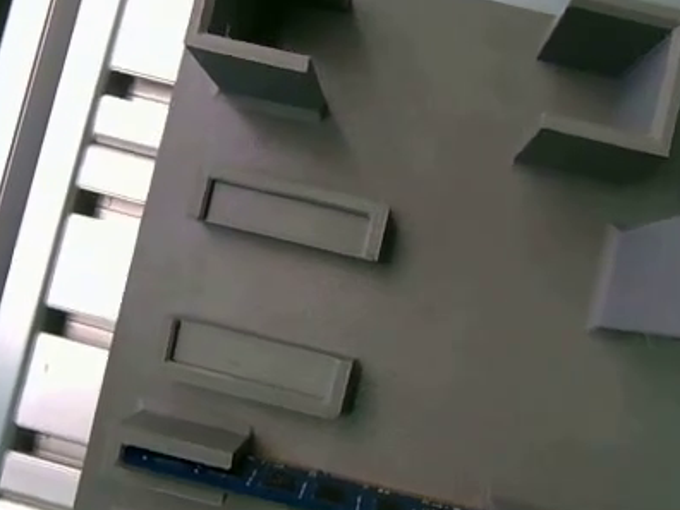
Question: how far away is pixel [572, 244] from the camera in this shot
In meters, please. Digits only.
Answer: 0.206

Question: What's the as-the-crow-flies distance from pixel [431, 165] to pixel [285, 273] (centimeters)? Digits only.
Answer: 5.6

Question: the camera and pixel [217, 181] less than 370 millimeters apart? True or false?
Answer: true

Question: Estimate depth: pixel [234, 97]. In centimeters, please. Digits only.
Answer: 21.5

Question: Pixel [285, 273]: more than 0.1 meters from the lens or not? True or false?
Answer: true

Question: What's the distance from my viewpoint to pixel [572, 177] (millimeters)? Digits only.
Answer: 207

